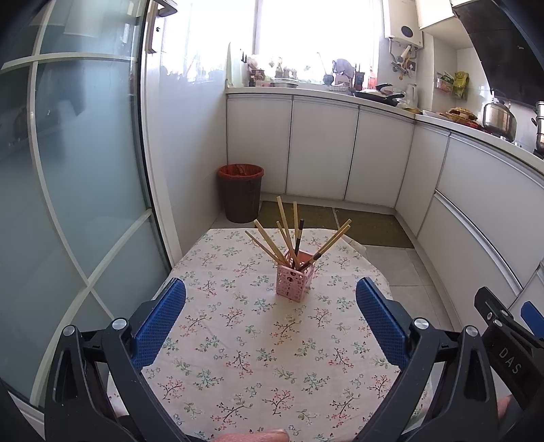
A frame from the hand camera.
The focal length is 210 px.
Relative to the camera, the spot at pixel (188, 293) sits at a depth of 48 cm.
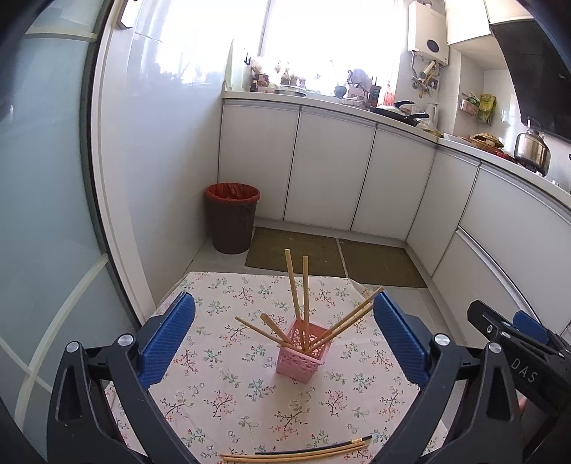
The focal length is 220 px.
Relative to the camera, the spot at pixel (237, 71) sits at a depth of 99 cm.
